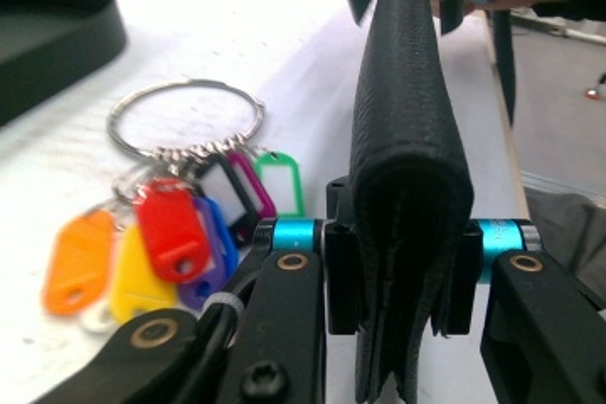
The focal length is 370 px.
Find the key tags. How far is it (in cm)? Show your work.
Position in the image: (170, 228)
Edge pixels: (142, 241), (200, 220)
Apparent size = √((200 − 142)² + (241 − 220)²) = 62 px
Physical size ≈ 2.3 cm
Depth = focal length × physical size ÷ apparent size = 370 × 2.3 ÷ 62 = 13.7 cm
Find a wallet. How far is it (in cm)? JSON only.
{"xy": [408, 160], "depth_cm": 5.9}
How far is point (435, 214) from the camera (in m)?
0.064
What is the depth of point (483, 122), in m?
0.261
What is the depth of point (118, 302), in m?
0.123
